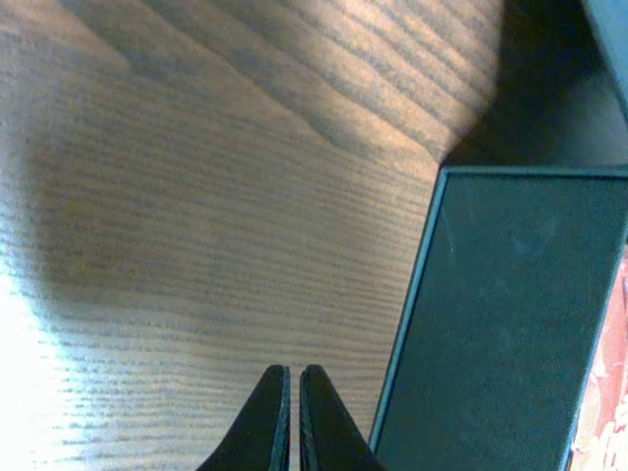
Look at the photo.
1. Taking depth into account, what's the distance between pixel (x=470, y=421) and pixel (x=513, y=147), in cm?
14.4 cm
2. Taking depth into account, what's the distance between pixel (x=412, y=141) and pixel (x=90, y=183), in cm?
13.4 cm
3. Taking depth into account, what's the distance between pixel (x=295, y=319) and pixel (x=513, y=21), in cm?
18.6 cm
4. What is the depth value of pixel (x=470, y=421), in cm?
17.3 cm
